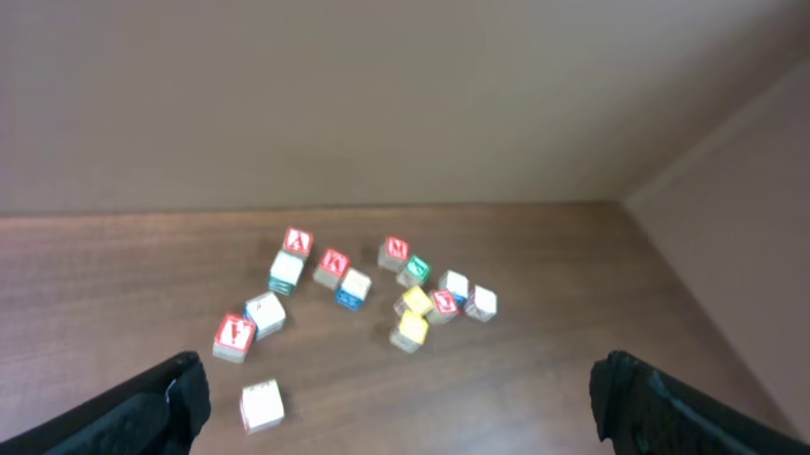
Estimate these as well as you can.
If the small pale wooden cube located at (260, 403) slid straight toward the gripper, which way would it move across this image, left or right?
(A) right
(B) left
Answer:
(A)
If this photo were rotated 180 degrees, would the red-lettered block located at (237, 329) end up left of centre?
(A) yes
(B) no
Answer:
(B)
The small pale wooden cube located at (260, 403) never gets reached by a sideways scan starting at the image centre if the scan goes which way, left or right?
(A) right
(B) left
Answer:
(A)
